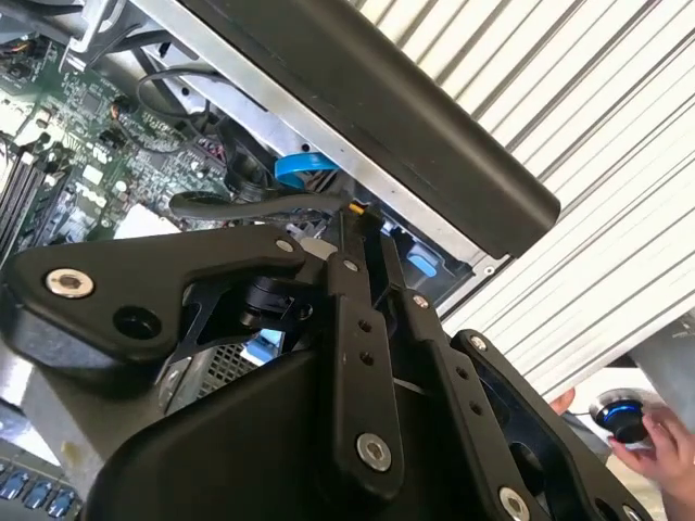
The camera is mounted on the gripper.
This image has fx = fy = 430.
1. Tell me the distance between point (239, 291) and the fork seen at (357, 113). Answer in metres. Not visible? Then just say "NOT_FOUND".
NOT_FOUND
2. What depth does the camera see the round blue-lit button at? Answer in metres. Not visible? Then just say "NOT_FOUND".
0.616
